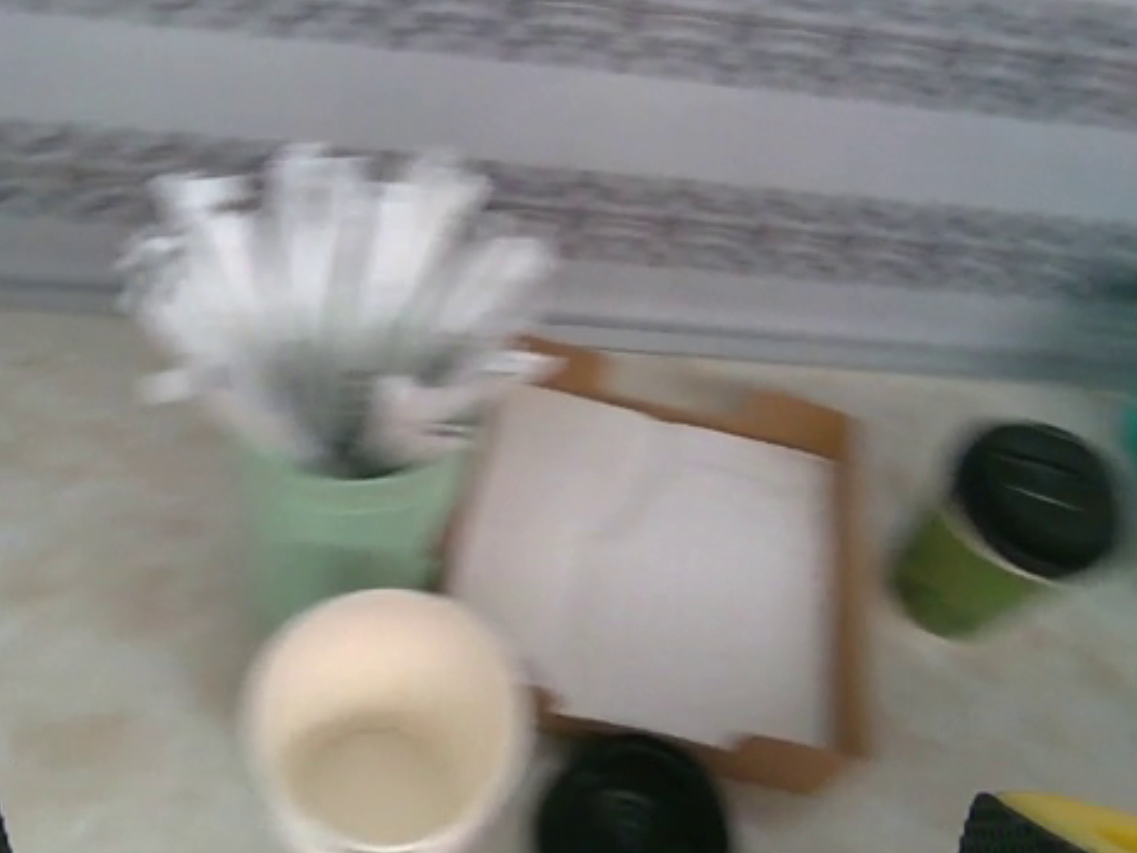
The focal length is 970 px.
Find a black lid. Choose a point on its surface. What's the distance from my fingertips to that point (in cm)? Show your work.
Where the fingertips would meet: pixel (482, 833), depth ≈ 9.4 cm
Black lid: pixel (630, 827), depth ≈ 43.6 cm
Ahead = object depth - fingertip depth = 43.6 - 9.4 = 34.2 cm
Right of the fingertips ≈ 6.9 cm
Down from the fingertips ≈ 12.3 cm
Total distance = √(ahead² + right² + down²) = √(34.2² + 6.9² + 12.3²) = 37.0 cm
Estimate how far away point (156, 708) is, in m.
0.46
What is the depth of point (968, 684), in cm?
52.7
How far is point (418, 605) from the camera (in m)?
0.33
